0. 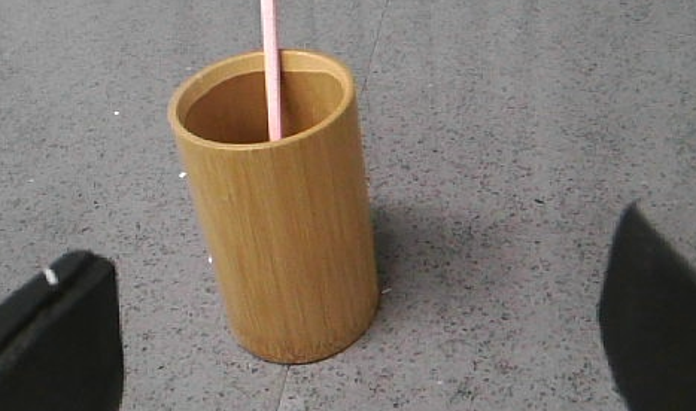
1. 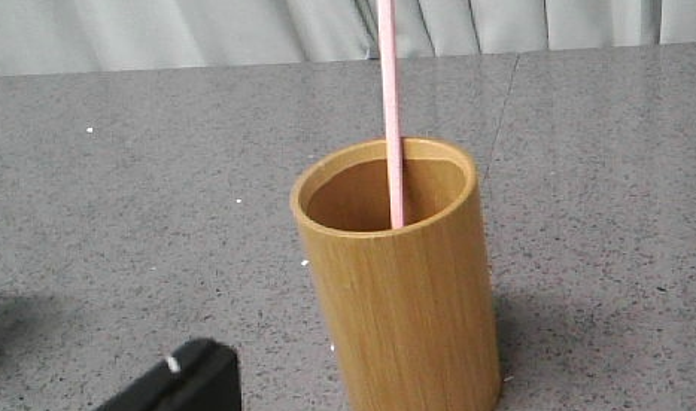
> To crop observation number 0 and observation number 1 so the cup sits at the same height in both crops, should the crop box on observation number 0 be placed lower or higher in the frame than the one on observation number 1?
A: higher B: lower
A
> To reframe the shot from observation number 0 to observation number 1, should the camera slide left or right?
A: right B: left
B
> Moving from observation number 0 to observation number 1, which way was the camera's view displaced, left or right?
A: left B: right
A
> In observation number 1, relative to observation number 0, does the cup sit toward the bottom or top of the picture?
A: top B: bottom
B
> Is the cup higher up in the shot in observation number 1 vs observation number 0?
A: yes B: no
B
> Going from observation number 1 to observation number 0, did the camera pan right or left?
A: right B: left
A
